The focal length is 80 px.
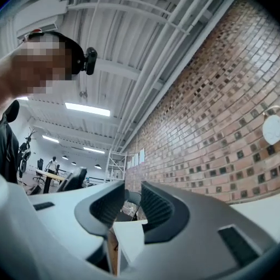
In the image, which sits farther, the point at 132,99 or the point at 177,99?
the point at 132,99

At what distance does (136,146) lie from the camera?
87.86 inches

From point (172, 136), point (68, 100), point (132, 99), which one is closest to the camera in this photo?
point (172, 136)

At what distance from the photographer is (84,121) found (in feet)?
9.662

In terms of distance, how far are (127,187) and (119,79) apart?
278.2 centimetres

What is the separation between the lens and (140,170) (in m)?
1.637

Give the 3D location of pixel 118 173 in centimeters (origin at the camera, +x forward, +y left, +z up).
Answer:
(286.0, 76.4, -122.7)

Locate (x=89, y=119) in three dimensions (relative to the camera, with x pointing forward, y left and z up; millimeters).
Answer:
(2512, 1749, 714)

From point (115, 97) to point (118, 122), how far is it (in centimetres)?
92.3

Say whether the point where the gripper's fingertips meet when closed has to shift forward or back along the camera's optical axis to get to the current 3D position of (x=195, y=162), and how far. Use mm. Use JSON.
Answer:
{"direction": "forward", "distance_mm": 538}

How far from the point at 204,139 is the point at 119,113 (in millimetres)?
2530

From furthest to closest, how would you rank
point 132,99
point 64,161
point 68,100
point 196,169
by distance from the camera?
1. point 64,161
2. point 68,100
3. point 132,99
4. point 196,169

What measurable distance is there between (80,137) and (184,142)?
4.349 metres

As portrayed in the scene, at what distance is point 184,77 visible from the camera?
3.066 feet

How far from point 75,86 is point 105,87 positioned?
0.895 m

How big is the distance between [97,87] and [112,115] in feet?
3.581

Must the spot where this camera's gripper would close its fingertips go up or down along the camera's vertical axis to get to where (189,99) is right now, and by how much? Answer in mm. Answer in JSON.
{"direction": "up", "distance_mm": 511}

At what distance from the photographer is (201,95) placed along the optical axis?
26.79 inches

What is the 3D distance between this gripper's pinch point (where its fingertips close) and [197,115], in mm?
891

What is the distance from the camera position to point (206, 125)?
0.607 m

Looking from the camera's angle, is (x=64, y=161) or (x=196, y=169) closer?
(x=196, y=169)

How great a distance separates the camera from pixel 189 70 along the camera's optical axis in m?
0.846

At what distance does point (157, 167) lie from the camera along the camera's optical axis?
1.151 metres

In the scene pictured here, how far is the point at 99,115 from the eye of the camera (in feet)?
8.491

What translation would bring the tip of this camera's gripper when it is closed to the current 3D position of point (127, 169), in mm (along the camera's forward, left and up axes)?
(2436, 390, -892)

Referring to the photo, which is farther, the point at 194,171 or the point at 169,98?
the point at 169,98

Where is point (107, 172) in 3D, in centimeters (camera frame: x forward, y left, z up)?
(243.7, 103.5, -103.9)
